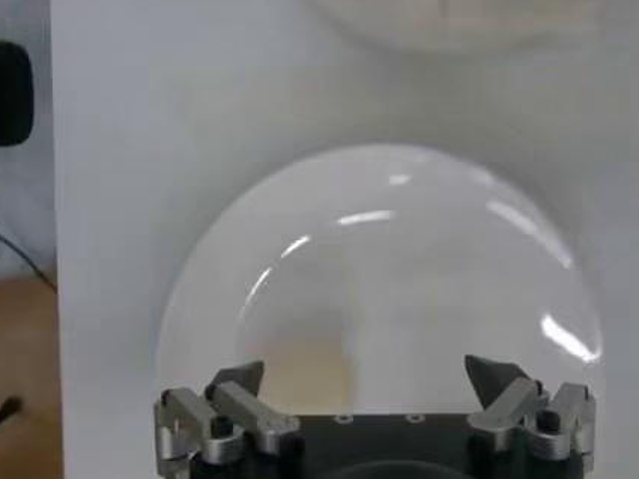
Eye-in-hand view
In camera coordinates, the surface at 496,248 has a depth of 36 cm.
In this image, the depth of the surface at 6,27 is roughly 84 cm.
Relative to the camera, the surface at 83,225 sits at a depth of 35 cm.
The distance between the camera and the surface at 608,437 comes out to 37 cm.
